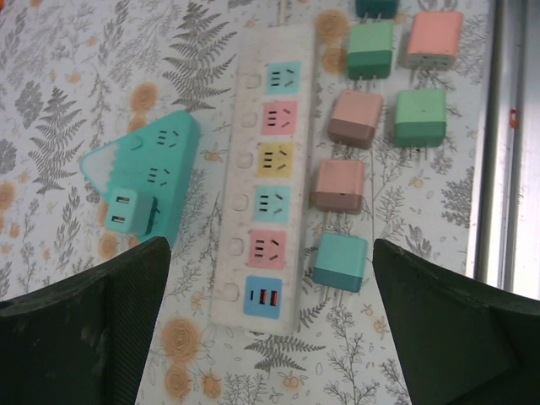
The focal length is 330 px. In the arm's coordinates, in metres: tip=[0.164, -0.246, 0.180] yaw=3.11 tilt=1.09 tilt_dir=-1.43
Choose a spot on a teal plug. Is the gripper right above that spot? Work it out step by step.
Teal plug: pixel (340, 263)
Where the gripper would land: (325, 255)
Error right in the picture ≈ 0.012 m
Error up in the picture ≈ -0.007 m
Picture right, in the arm's axes = (cos(yaw), sin(yaw)) = (cos(3.11), sin(3.11)) = (-1.000, 0.032)
Picture up, in the arm's axes = (-sin(yaw), cos(yaw)) = (-0.032, -1.000)
Move = error right × picture right + error up × picture up = 0.012 × (-1.000, 0.032) + (-0.007) × (-0.032, -1.000) = (-0.012, 0.007) m
New position = tip + move = (0.164, -0.246) + (-0.012, 0.007) = (0.152, -0.239) m
Length of the move = √((-0.012)² + 0.007²) = 0.014 m
Lined up (within 0.02 m)? 0.014 < 0.02, so yes
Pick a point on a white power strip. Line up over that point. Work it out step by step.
White power strip: pixel (257, 280)
Where the gripper would land: (325, 255)
Error right in the picture ≈ -0.060 m
Error up in the picture ≈ -0.021 m
Picture right, in the arm's axes = (cos(yaw), sin(yaw)) = (cos(3.11), sin(3.11)) = (-1.000, 0.032)
Picture up, in the arm's axes = (-sin(yaw), cos(yaw)) = (-0.032, -1.000)
Move = error right × picture right + error up × picture up = -0.060 × (-1.000, 0.032) + (-0.021) × (-0.032, -1.000) = (0.061, 0.019) m
New position = tip + move = (0.164, -0.246) + (0.061, 0.019) = (0.225, -0.227) m
Length of the move = √(0.061² + 0.019²) = 0.064 m
Already lined up (within 0.02 m)? 0.064 ≥ 0.02, so no
